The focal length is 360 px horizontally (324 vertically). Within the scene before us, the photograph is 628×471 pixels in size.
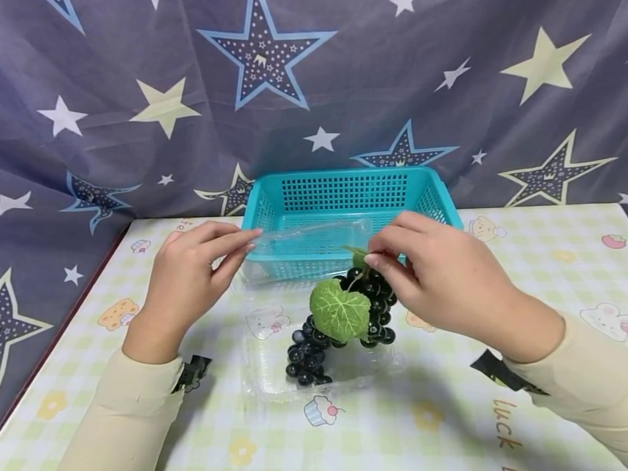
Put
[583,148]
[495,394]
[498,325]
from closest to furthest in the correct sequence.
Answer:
[498,325] → [495,394] → [583,148]

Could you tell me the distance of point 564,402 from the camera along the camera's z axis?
0.915ft

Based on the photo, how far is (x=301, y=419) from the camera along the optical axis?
1.493 feet

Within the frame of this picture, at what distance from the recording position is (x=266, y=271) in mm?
615

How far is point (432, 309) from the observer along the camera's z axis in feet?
0.98

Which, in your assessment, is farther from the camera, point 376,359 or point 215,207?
point 215,207

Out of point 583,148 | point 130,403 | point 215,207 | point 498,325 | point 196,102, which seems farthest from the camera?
point 215,207

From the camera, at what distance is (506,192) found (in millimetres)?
720

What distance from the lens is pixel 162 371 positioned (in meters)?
0.35

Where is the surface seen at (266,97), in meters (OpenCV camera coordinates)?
(-0.074, -0.236, 0.552)

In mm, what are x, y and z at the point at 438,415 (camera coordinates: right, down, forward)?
(156, 252, 450)

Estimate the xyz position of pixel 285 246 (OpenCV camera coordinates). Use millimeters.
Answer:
(-56, 25, 686)

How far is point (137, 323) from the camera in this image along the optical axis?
1.202ft

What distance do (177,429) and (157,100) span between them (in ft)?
1.75

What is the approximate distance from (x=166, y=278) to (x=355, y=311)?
0.664 ft

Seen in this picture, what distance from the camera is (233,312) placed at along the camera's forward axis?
58.3 centimetres

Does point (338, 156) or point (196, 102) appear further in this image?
point (338, 156)

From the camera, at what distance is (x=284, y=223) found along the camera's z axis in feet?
2.47

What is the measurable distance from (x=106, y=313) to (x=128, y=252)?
0.15m

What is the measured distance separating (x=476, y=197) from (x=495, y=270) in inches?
18.58

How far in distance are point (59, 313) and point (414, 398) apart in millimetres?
588

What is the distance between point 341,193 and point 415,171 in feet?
0.50

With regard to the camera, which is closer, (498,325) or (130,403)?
(498,325)
